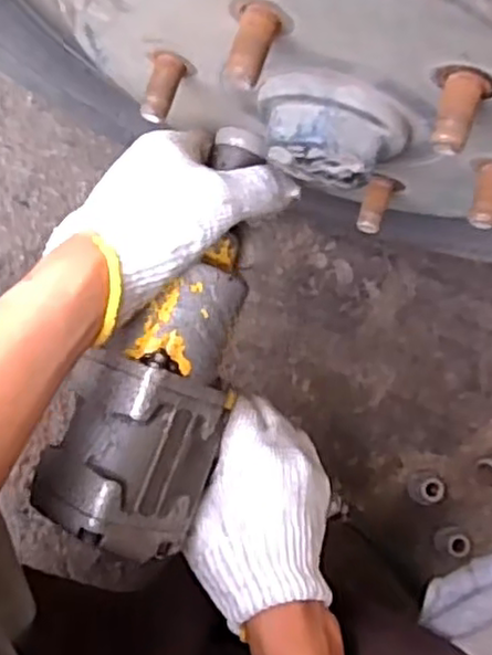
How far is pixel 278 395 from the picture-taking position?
690 millimetres

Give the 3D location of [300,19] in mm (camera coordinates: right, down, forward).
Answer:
(20, -112, 269)

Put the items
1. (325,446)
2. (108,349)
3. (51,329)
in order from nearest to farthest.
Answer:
(51,329), (108,349), (325,446)

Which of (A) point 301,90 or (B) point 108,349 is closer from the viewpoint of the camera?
(A) point 301,90

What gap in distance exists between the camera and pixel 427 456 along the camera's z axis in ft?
2.412

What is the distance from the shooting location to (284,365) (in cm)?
69.3

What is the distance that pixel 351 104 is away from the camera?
0.316 meters

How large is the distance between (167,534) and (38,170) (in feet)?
1.288

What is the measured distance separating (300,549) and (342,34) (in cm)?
27.1

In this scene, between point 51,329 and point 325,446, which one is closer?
point 51,329

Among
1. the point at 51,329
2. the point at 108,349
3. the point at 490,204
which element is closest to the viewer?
the point at 51,329

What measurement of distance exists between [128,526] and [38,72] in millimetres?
300

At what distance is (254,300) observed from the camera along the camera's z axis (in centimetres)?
69.5

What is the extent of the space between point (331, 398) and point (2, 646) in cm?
40.0

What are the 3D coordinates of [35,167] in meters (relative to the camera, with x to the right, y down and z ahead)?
(-0.189, -0.145, 0.659)

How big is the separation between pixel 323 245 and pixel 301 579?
1.240 ft

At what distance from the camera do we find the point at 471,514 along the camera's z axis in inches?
29.36

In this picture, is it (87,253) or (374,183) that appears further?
(374,183)

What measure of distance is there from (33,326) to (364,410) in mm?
464

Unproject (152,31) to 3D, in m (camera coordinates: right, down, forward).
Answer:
(-0.041, -0.130, 0.322)

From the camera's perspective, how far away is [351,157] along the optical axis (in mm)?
324

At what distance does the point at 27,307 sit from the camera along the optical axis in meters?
0.308

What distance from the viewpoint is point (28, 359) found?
30.4cm
